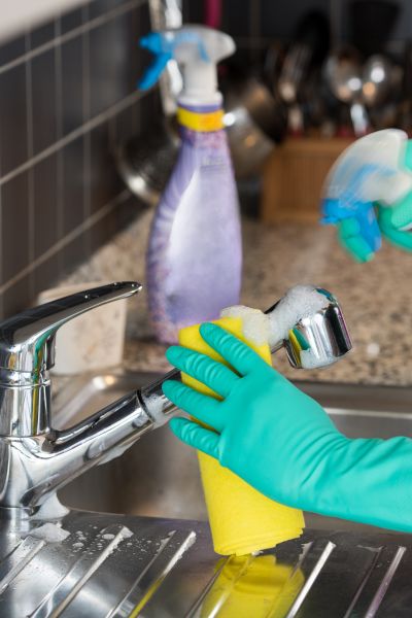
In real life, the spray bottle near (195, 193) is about 0.3m long.
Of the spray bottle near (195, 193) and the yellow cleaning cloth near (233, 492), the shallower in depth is the yellow cleaning cloth.
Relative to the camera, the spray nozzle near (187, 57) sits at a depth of 1.6m.
